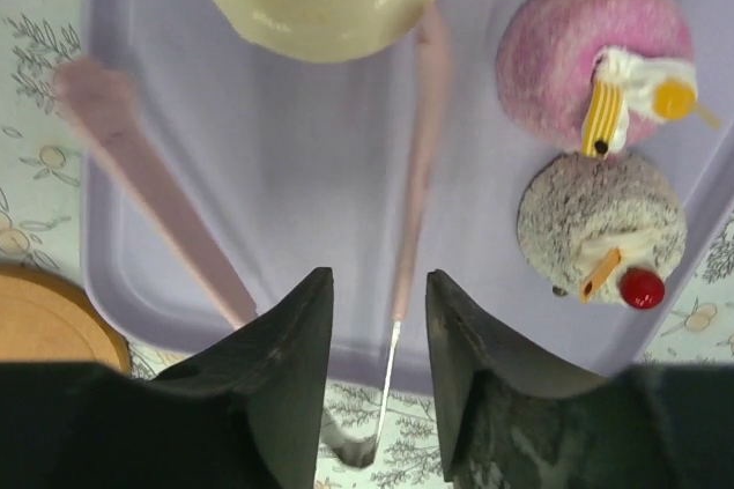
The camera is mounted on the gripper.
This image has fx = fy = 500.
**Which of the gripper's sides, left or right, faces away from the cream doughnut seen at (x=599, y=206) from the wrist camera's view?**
left

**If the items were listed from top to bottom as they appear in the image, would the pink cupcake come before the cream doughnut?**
yes

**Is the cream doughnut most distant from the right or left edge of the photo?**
left

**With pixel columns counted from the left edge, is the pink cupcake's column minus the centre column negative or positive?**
positive

